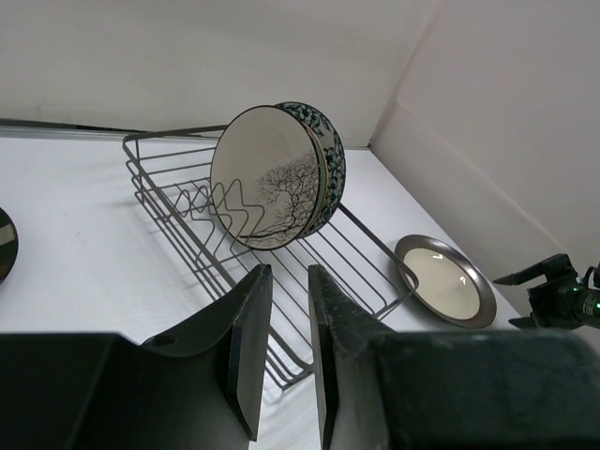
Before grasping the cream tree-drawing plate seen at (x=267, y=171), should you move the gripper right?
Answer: No
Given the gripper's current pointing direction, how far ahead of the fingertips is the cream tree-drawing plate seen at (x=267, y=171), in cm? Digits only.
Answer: 33.0
